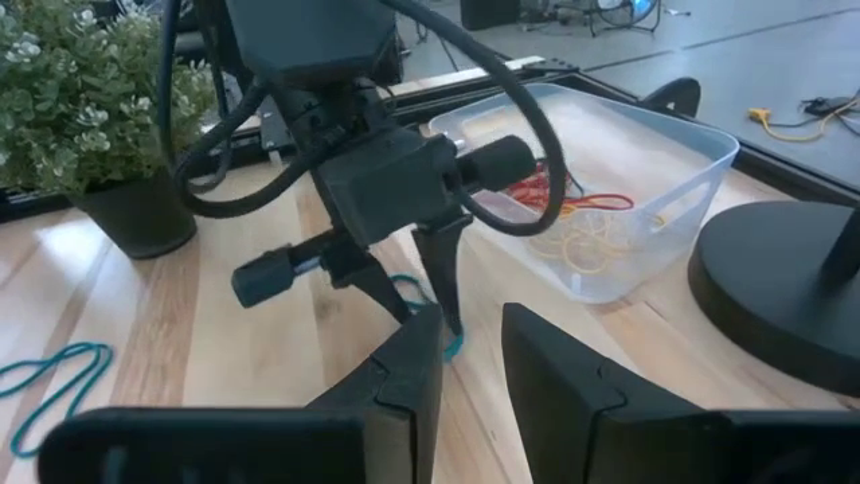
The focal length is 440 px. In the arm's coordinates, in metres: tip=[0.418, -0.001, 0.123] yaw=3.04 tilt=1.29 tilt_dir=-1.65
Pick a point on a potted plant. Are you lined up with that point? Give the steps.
Potted plant: at (78, 59)
Where the gripper would land, going straight down: below the picture
Offset right in the picture ≈ -0.234 m
Offset up in the picture ≈ 0.216 m
Picture right, in the arm's axes = (cos(yaw), sin(yaw)) = (cos(3.04), sin(3.04)) = (-0.995, 0.101)
Picture up, in the arm's axes = (-sin(yaw), cos(yaw)) = (-0.101, -0.995)
Move = offset right × picture right + offset up × picture up = -0.234 × (-0.995, 0.101) + 0.216 × (-0.101, -0.995) = (0.211, -0.239) m
Goal = tip + move = (0.418, -0.001) + (0.211, -0.239) = (0.629, -0.240) m
Length of the move = √(0.211² + (-0.239)²) = 0.319 m
Lined up (within 0.02 m)? 0.319 ≥ 0.02, so no
